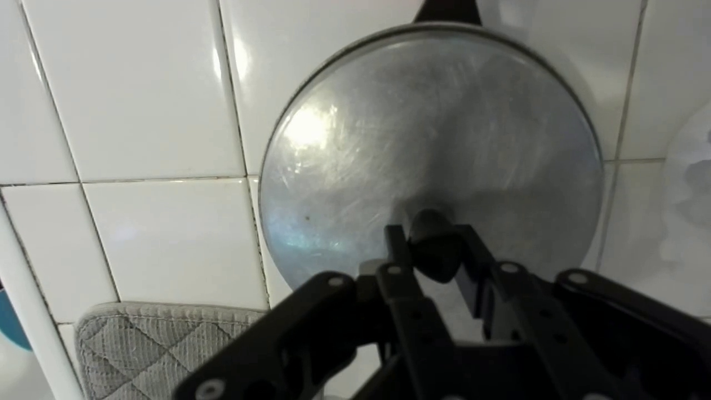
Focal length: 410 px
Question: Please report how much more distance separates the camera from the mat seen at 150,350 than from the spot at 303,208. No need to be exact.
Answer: 0.13m

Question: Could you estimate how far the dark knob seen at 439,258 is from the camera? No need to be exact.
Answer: 0.15m

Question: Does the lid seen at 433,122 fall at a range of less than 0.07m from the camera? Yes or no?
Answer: No

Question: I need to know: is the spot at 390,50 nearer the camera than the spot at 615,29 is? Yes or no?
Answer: Yes

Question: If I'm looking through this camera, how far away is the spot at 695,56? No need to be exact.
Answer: 0.21m

